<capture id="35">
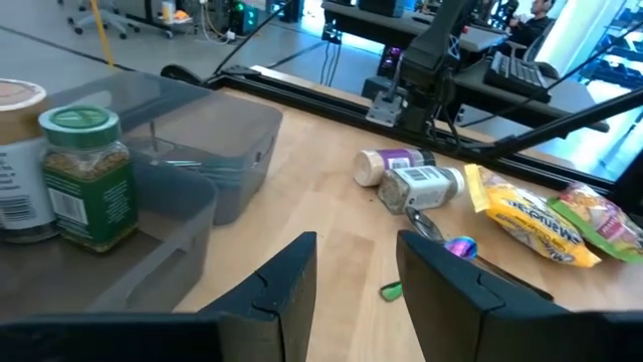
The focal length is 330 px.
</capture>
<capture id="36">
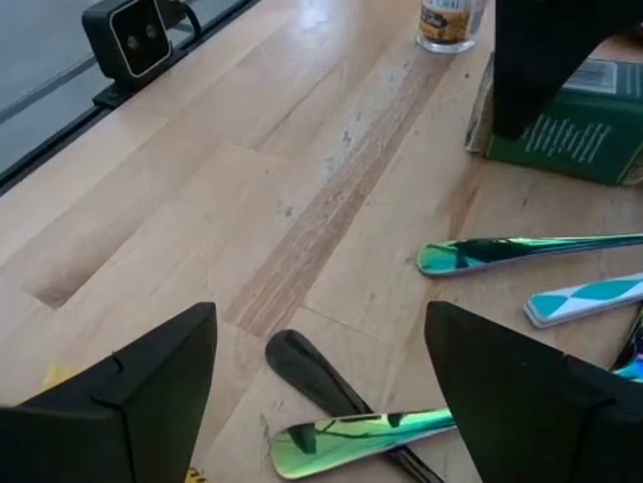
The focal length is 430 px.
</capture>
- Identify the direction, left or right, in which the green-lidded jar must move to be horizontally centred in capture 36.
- left
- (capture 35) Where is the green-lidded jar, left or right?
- left
